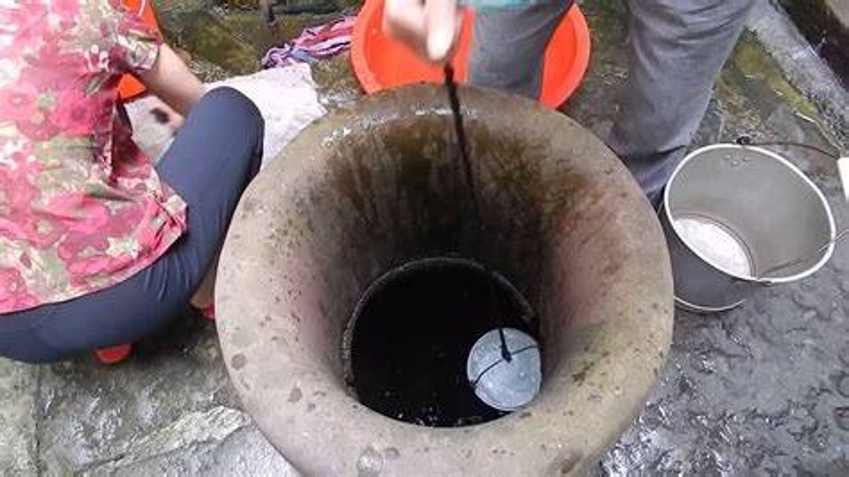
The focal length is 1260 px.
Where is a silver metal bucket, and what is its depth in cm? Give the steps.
Position in the image: (740, 225)
Edge pixels: (672, 255), (819, 190)
Span in pixels = sqrt((819 - 672)**2 + (255 - 190)**2) = 161 px
True span ~ 31.2 cm
Distance = focal length * true span / span in pixels = 1260 * 31.2 / 161 = 244.2 cm
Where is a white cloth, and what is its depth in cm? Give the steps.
Position in the image: (267, 95)
Edge pixels: (133, 130), (317, 95)
Span in pixels = sqrt((317 - 133)**2 + (130 - 95)**2) = 187 px
True span ~ 40.2 cm
Distance = focal length * true span / span in pixels = 1260 * 40.2 / 187 = 270.9 cm
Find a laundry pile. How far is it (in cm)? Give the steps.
Position in the image: (312, 45)
Edge pixels: (262, 65), (351, 29)
Span in pixels = sqrt((351 - 262)**2 + (65 - 29)**2) = 96 px
True span ~ 22.1 cm
Distance = focal length * true span / span in pixels = 1260 * 22.1 / 96 = 290.1 cm
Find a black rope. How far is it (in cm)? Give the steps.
Position in the image: (473, 201)
Edge pixels: (448, 65), (505, 359)
Span in pixels = sqrt((505 - 448)**2 + (359 - 65)**2) = 299 px
True span ~ 53.1 cm
Distance = focal length * true span / span in pixels = 1260 * 53.1 / 299 = 223.8 cm
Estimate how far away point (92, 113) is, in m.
2.100
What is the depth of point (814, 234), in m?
2.371
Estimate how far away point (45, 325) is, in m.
2.154
